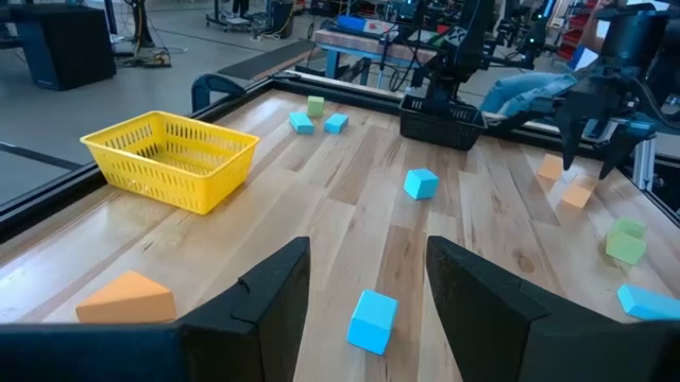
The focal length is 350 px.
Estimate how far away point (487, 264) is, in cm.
8.3
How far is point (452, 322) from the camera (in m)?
0.089
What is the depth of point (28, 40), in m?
2.944
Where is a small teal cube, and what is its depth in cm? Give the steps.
Pixel: (374, 314)
Edges: (363, 348), (381, 295)
Size in the image = √((381 - 363)² + (348 - 295)²) = 56 px
True size ≈ 4.2 cm
Distance = focal length × true size / size in the image = 350 × 4.2 / 56 = 26.2 cm
